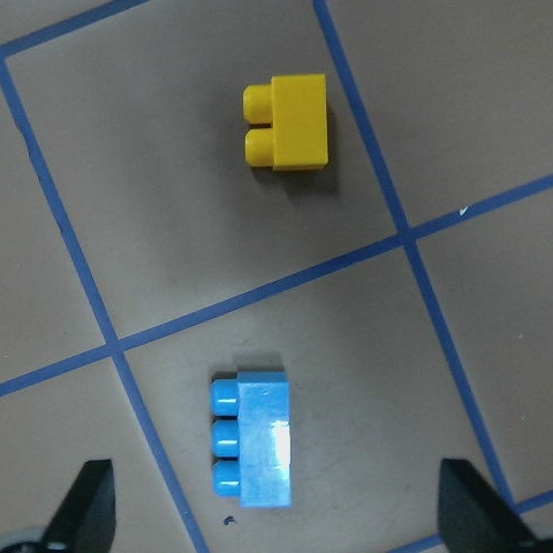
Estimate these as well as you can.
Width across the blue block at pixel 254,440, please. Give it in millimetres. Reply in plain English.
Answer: Roughly 57 millimetres.
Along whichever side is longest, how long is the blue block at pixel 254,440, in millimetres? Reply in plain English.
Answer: I'd say 99 millimetres.
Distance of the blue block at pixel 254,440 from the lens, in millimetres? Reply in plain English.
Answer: 391 millimetres.
